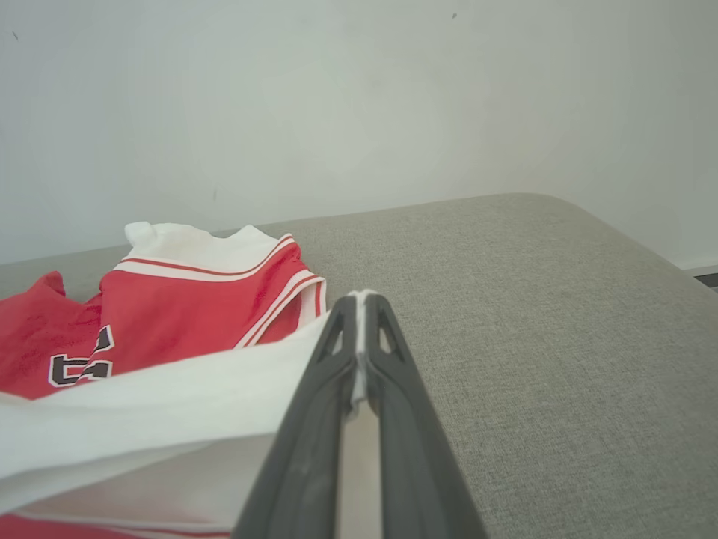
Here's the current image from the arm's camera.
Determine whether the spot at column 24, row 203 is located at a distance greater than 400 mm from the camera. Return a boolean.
True

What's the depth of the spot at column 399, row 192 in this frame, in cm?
62.0 cm

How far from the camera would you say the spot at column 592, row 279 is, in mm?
283 mm

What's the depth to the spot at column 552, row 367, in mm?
208 mm

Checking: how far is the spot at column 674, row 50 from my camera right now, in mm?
551 mm

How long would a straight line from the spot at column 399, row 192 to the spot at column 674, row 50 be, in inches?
18.8 in

